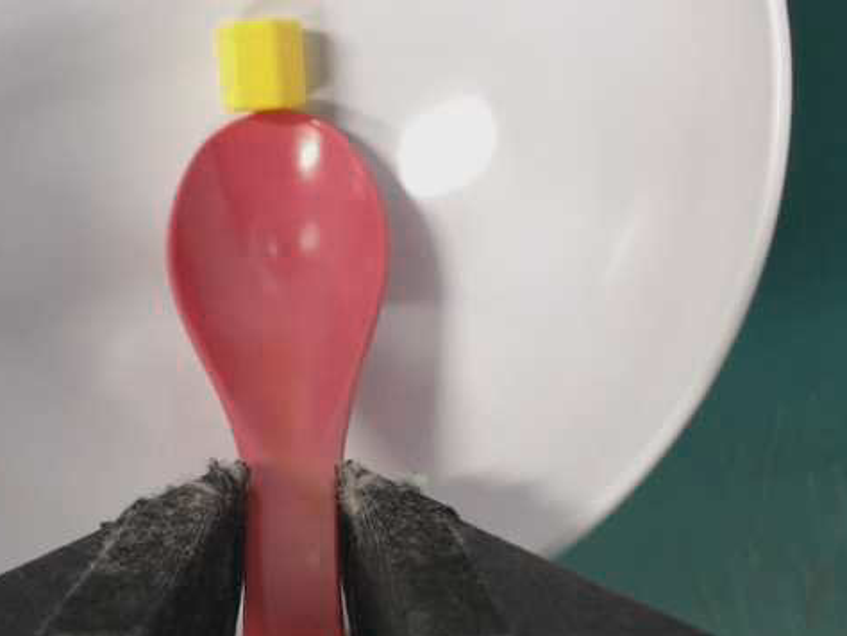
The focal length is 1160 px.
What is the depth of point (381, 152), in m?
0.21
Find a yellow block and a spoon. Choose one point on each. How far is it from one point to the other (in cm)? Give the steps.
Yellow block: pixel (258, 52), depth: about 19.6 cm
Spoon: pixel (277, 231), depth: about 18.9 cm
Offset across the image: about 3.2 cm
Depth offset = 19.6 - 18.9 = 0.7 cm
Total distance = sqrt(offset across the image^2 + depth offset^2) = sqrt(3.2^2 + 0.7^2) = 3.3 cm
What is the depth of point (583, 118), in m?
0.19
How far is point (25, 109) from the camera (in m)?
0.21
